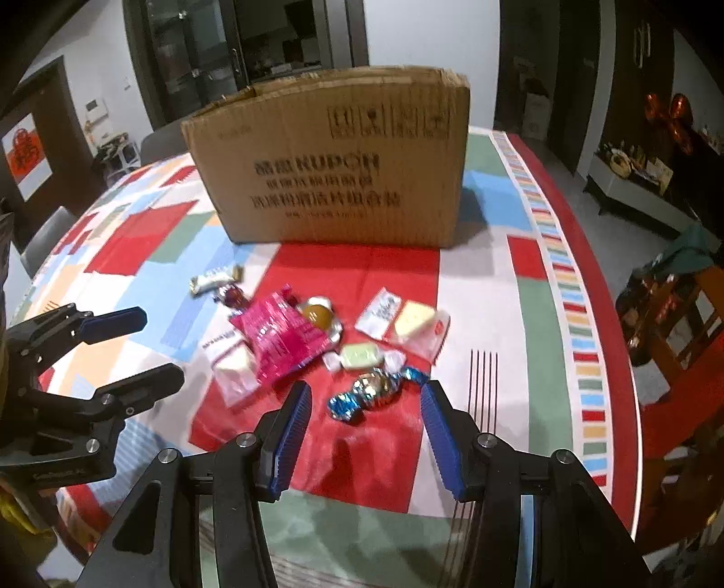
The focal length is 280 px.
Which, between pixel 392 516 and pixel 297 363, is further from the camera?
pixel 297 363

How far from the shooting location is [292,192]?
21.5 centimetres

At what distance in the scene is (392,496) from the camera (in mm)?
133

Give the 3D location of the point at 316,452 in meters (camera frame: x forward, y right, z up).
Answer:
(0.153, -0.030, -0.085)

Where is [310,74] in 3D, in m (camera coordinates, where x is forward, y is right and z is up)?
(0.227, -0.063, 0.269)

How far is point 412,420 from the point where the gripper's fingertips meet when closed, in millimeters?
51

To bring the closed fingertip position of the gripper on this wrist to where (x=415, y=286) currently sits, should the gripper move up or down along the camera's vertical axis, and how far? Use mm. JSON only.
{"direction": "up", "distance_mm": 57}

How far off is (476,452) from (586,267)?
0.261 metres

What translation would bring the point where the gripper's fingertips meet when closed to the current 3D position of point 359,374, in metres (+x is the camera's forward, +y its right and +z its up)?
(0.051, -0.006, -0.005)

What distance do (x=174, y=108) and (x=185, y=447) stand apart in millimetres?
2200

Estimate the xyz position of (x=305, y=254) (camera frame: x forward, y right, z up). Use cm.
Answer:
(25.8, -5.8, 5.4)

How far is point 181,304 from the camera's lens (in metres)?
0.236

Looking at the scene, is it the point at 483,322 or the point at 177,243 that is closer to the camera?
the point at 483,322

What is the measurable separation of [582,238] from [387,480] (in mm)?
318

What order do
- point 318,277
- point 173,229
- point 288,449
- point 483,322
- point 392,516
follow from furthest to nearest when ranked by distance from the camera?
point 173,229
point 318,277
point 483,322
point 392,516
point 288,449

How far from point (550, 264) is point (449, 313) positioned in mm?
128

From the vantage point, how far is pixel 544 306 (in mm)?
201

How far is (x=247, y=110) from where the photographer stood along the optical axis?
0.496ft

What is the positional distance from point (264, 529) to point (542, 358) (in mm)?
221

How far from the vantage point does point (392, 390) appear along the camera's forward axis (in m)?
0.164

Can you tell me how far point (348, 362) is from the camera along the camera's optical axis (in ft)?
0.582

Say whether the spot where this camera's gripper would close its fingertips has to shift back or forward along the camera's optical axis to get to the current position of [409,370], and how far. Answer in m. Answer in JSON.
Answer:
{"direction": "forward", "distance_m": 0.044}

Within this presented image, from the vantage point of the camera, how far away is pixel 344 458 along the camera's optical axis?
14.9cm

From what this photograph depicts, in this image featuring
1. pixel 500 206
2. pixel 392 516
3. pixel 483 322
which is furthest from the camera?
pixel 500 206

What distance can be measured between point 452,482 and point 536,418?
0.387 ft

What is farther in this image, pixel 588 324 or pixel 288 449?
pixel 588 324

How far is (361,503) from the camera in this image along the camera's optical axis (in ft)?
0.434
